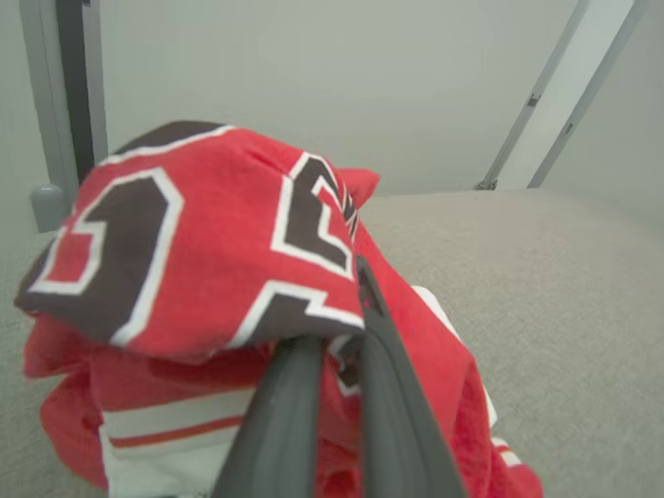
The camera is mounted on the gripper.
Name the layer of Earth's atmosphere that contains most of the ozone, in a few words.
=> The stratosphere.
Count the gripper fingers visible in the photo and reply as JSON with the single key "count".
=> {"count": 2}
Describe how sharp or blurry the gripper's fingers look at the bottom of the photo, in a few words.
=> Blurry and out of focus.
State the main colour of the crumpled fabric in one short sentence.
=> The crumpled fabric is mainly red.
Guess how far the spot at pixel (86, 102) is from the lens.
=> ~42.8 cm
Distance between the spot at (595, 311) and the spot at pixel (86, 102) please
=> ~60.5 cm
